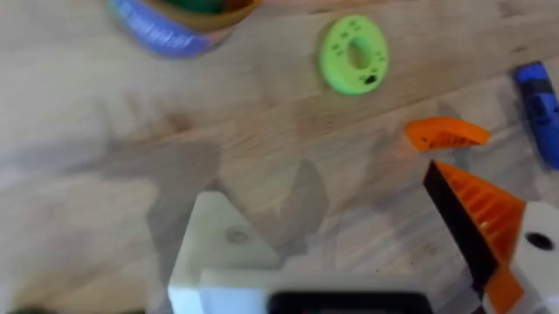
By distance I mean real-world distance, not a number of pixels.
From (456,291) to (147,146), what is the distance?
0.45 m

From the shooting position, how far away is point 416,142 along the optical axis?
1.375 ft

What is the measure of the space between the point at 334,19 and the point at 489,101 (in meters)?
0.30

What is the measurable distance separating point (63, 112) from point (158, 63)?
0.09m

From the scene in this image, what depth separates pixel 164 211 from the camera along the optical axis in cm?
29.0

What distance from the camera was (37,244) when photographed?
0.25 metres

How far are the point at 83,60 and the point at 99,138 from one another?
2.59 inches

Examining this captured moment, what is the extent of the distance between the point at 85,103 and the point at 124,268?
144 mm

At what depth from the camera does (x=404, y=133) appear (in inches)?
16.57

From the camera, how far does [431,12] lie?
1.475ft

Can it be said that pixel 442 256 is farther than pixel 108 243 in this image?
Yes

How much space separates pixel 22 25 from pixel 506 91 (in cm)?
63.7

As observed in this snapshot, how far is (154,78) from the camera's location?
289 mm

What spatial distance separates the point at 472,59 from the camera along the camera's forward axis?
1.599ft

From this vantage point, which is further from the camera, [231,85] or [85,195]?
[231,85]

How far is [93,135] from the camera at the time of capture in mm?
268

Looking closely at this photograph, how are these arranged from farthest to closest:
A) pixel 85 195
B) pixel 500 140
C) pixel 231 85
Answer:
pixel 500 140 > pixel 231 85 > pixel 85 195

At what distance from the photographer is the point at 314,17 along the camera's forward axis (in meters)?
0.36

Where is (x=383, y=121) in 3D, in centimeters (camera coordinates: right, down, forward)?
(13.6, -4.9, 40.7)

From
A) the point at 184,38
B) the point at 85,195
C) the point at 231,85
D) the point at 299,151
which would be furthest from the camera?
the point at 299,151

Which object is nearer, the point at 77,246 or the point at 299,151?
the point at 77,246

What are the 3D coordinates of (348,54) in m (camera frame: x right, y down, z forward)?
(0.084, -0.125, 0.377)

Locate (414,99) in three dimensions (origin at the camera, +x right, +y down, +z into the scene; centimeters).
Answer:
(18.6, -8.2, 43.1)
